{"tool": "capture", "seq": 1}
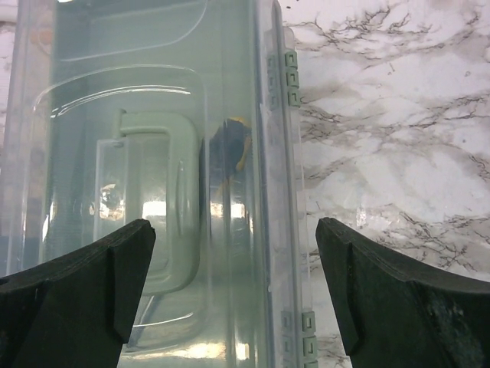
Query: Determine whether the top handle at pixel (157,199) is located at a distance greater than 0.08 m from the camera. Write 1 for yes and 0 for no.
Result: 1
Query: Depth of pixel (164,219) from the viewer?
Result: Roughly 0.182 m.
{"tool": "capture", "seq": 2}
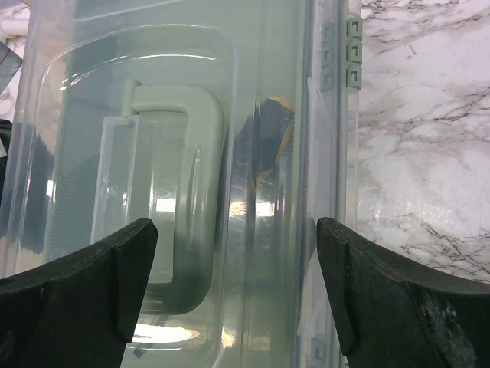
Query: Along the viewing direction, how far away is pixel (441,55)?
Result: Roughly 0.308 m.
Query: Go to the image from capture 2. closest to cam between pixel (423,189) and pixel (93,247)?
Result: Pixel (93,247).
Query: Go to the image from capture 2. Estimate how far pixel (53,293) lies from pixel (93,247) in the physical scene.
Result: Roughly 0.033 m.
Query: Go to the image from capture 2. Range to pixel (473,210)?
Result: Roughly 0.283 m.
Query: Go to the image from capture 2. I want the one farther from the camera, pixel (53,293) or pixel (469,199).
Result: Pixel (469,199).
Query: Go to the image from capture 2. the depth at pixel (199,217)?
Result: Roughly 0.168 m.
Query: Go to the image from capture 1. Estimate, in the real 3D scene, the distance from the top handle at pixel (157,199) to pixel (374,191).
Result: Roughly 0.275 m.
